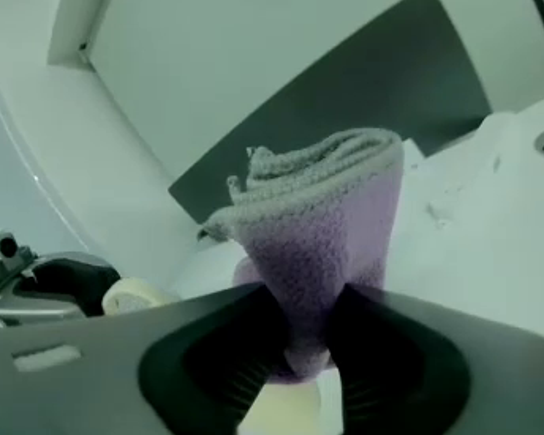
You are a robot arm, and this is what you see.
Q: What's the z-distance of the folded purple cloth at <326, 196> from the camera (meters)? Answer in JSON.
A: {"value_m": 0.081}
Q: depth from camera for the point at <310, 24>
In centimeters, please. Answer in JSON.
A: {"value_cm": 44.4}
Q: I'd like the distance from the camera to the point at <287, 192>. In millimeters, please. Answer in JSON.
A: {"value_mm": 87}
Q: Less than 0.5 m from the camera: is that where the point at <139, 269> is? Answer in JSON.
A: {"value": false}
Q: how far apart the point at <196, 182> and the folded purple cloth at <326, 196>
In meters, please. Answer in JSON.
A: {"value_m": 0.624}
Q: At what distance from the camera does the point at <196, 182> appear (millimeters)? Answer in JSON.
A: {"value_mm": 655}
